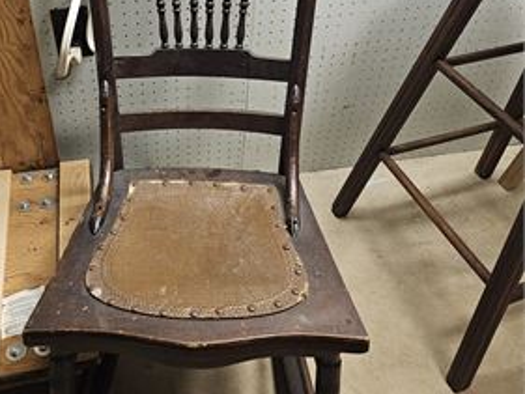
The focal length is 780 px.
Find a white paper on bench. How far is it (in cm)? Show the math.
Location: (19, 310)
Endpoints: (2, 337), (40, 284)
Span in pixels = √((40 − 2)² + (337 − 284)²) = 65 px
True span ≈ 11.0 cm
Depth = focal length × true span / span in pixels = 780 × 11.0 / 65 = 132.0 cm
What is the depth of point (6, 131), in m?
1.559
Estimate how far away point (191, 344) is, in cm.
104.9
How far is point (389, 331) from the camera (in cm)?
154.0
